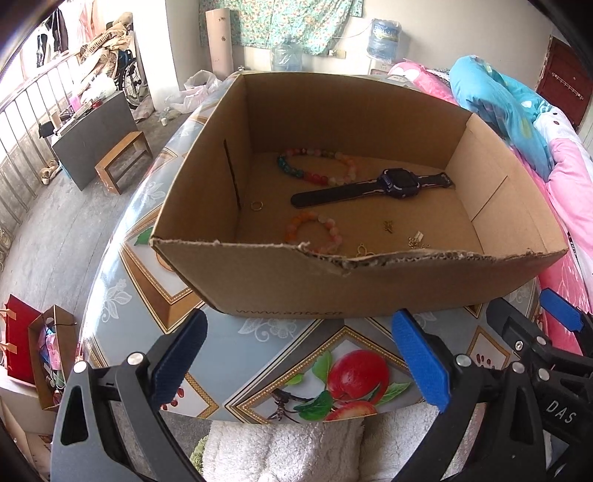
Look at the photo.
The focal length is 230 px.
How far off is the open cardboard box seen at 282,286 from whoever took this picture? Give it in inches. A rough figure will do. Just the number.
4
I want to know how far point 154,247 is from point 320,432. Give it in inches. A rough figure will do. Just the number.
7
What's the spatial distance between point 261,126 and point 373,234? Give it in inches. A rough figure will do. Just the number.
8
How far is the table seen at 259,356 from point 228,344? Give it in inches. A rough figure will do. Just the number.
1
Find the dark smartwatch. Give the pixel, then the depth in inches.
398,182, 10 in
